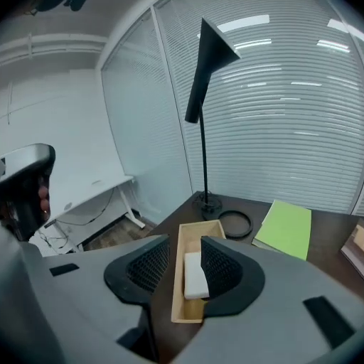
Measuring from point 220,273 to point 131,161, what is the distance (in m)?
1.27

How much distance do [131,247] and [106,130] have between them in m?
1.56

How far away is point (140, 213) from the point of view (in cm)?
166.1

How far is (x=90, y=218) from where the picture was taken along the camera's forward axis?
115.4cm

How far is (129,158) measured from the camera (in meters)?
1.14

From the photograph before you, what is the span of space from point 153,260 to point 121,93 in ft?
4.21

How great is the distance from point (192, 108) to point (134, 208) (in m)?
1.75

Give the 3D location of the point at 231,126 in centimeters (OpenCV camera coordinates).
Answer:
(23.9, -26.8, 46.1)

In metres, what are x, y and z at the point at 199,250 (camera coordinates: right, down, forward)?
(0.050, 0.198, 0.277)

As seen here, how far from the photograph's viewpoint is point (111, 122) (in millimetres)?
1083

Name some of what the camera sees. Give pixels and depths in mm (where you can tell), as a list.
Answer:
- tissues (195, 277)
- holder (188, 239): 303 mm

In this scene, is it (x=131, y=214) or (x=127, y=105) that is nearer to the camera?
(x=127, y=105)

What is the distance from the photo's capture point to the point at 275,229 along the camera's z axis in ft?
0.80

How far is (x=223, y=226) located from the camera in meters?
0.34

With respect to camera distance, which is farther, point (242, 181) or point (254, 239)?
point (242, 181)

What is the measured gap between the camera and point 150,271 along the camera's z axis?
69mm

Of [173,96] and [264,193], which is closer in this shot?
[264,193]

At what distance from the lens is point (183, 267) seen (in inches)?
8.37
